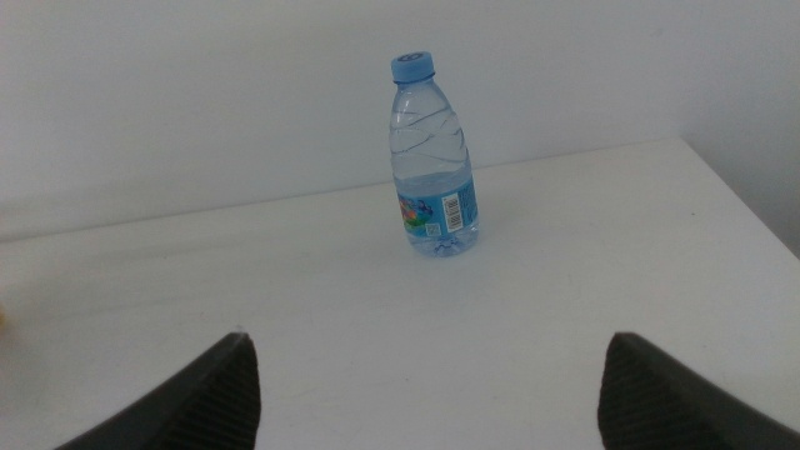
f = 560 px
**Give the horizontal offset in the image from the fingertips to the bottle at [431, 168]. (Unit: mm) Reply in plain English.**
Close to 19 millimetres to the right.

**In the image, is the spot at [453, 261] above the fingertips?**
Yes.

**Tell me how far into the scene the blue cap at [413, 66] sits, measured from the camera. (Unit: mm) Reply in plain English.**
Approximately 427 millimetres.

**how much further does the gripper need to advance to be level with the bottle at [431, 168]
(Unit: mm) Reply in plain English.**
That'd be 341 millimetres.

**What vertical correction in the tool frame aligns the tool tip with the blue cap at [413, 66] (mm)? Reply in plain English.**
The blue cap at [413, 66] is 39 millimetres up.

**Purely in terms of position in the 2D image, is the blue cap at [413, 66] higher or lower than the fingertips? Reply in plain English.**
In the 2D image, the blue cap at [413, 66] appears higher than the fingertips.

